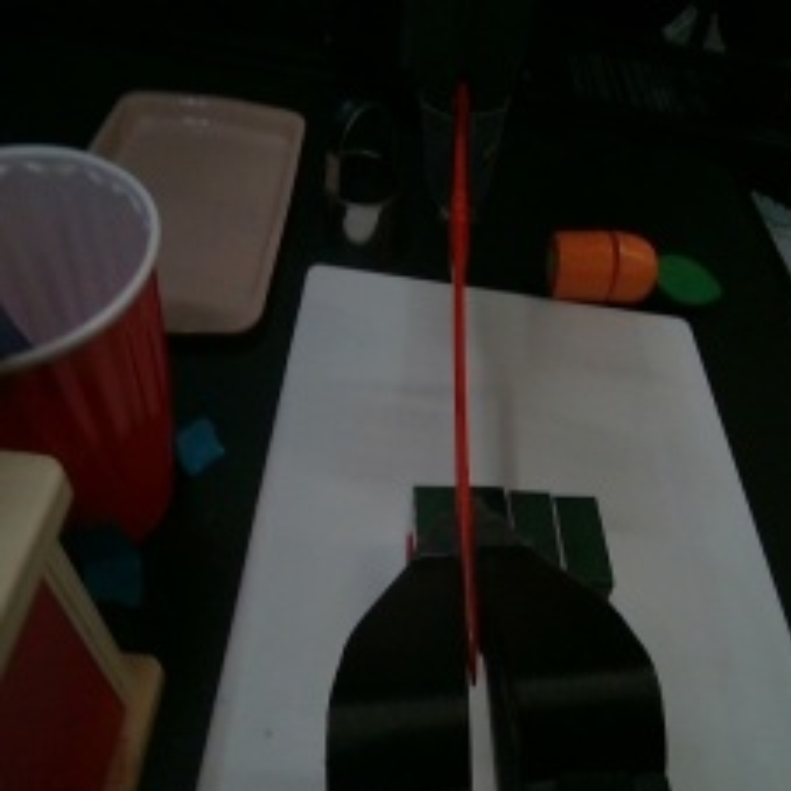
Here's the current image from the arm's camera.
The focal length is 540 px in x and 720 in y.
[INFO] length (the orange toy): 0.077 m
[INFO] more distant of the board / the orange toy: The orange toy
